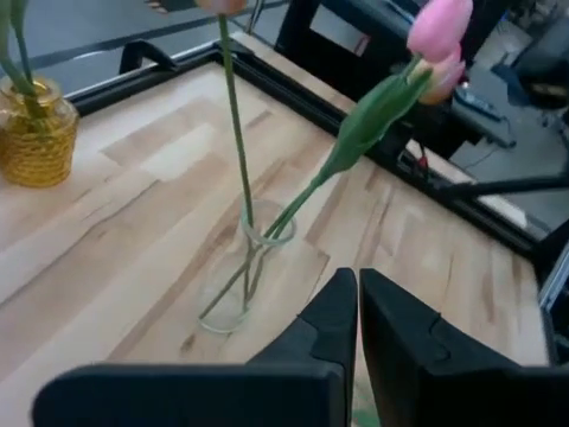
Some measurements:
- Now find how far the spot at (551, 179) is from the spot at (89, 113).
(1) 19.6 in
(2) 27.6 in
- 2
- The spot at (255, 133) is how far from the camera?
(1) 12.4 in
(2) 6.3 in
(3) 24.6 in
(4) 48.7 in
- 3
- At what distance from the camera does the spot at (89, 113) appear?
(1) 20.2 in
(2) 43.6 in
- 1
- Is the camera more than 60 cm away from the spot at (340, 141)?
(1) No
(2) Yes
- 1
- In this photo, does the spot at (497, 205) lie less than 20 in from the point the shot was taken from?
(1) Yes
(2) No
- 2
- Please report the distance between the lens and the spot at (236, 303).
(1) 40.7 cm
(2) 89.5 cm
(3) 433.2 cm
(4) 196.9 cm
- 1
